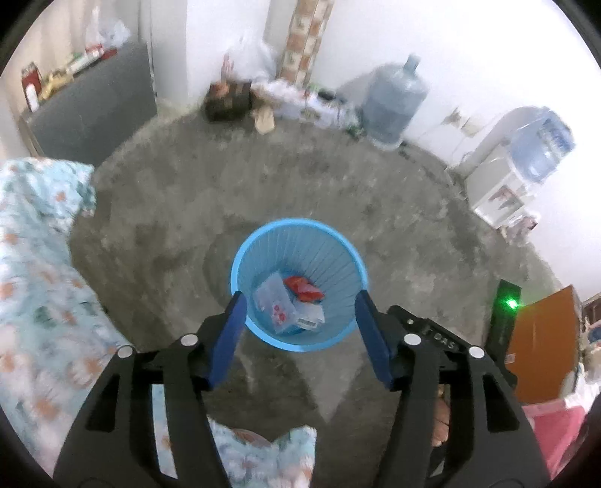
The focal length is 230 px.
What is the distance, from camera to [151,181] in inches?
26.06

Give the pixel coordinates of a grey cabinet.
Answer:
(94,112)

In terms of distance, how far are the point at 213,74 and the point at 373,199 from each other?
37.30 inches

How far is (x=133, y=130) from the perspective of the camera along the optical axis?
2.400 ft

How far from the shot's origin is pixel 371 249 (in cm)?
72.4

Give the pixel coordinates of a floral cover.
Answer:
[33,270]

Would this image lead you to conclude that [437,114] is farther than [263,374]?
Yes

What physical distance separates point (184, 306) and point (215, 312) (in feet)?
0.278

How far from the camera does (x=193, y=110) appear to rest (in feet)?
2.877

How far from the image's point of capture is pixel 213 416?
41.1 centimetres

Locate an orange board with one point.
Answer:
(540, 338)

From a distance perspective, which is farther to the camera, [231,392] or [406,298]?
[406,298]

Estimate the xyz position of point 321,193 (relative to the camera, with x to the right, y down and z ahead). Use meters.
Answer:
(0.068, -0.160, 0.785)

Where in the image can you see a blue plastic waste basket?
[330,244]

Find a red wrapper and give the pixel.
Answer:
[304, 288]

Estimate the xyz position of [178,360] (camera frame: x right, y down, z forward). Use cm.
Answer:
(-4.6, 4.6, 6.9)

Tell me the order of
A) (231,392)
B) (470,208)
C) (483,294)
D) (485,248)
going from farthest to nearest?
(470,208) → (485,248) → (483,294) → (231,392)

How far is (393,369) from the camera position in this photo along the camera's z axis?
70 mm

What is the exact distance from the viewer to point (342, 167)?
872mm

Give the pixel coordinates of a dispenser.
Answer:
(502, 176)

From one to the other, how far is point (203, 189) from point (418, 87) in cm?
95.9

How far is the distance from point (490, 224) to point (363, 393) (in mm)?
1148

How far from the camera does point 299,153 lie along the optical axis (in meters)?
0.858
